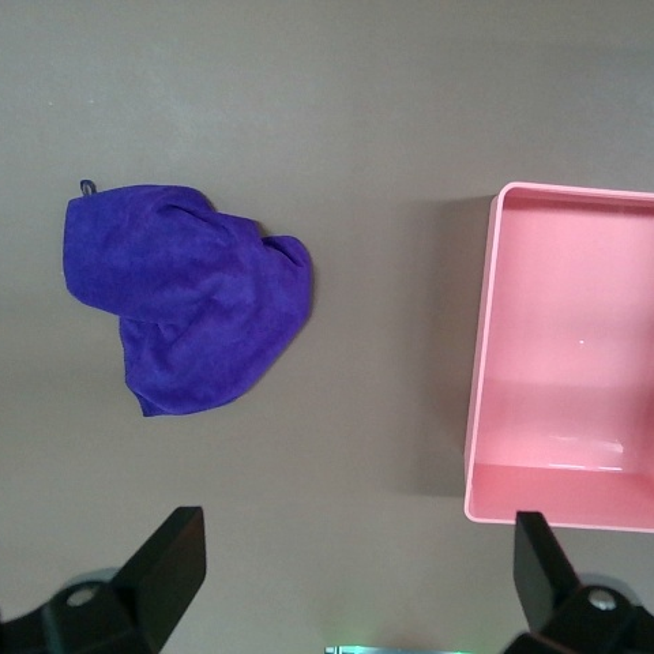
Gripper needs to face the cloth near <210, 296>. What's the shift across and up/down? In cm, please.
left by 18.5 and up by 4.8
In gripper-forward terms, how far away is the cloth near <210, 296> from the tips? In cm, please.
40.2
